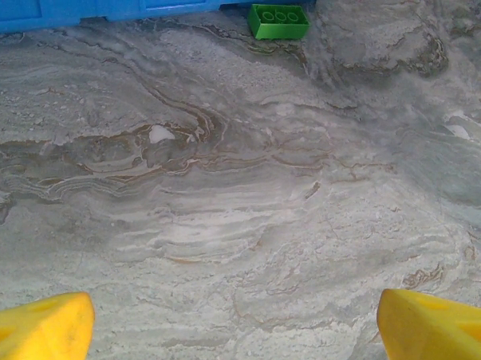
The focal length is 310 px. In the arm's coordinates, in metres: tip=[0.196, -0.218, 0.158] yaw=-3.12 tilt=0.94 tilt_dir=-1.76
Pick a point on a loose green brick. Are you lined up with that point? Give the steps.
Loose green brick: pixel (279, 20)
Where the gripper would land if lowered straight down: (177, 330)
Error right in the image ≈ 0.086 m
Error up in the image ≈ 0.317 m
Image right, in the arm's axes = (cos(yaw), sin(yaw)) = (cos(-3.12), sin(-3.12)) = (-1.000, -0.022)
Image up, in the arm's axes = (-sin(yaw), cos(yaw)) = (0.022, -1.000)
Move = error right × image right + error up × image up = 0.086 × (-1.000, -0.022) + 0.317 × (0.022, -1.000) = (-0.079, -0.319) m
New position = tip + move = (0.196, -0.218) + (-0.079, -0.319) = (0.117, -0.537) m
Length of the move = √((-0.079)² + (-0.319)²) = 0.329 m
Lined up (within 0.02 m)? 0.329 ≥ 0.02, so no
